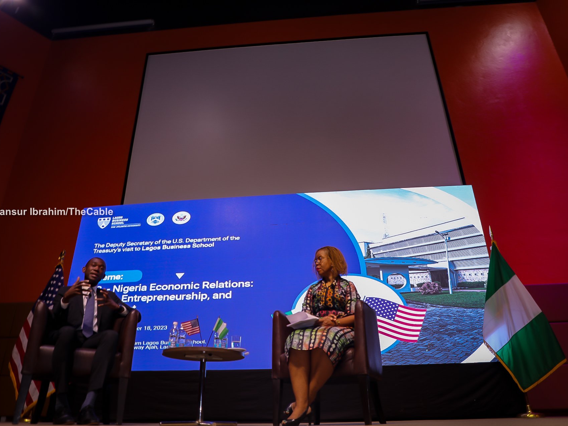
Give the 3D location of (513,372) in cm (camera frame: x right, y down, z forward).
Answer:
(154, 107, 289)

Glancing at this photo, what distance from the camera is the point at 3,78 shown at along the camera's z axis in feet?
15.3

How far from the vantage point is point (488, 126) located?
421 centimetres

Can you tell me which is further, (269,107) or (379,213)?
(269,107)

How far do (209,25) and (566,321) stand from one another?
4.76 metres

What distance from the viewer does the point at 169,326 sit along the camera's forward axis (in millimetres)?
3405

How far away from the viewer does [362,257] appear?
3.44 meters

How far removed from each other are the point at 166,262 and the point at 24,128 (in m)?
2.71

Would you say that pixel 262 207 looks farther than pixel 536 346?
Yes

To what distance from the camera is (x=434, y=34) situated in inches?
189

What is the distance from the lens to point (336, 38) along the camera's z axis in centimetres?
488

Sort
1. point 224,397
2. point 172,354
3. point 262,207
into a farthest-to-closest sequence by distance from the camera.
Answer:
1. point 262,207
2. point 224,397
3. point 172,354

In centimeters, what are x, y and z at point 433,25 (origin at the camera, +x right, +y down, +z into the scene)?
(168, -211, 486)

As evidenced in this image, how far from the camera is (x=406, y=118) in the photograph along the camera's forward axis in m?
4.32

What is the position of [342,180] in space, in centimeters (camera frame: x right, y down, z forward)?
(55, -30, 405)

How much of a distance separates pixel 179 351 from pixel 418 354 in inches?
68.0

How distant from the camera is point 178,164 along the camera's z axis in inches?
171

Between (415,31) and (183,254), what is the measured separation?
140 inches

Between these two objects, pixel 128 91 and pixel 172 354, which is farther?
pixel 128 91

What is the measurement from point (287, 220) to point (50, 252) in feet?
7.77

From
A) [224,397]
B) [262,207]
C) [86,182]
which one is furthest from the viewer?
[86,182]

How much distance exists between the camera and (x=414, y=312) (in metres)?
3.24

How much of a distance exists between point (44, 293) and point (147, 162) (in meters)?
1.60
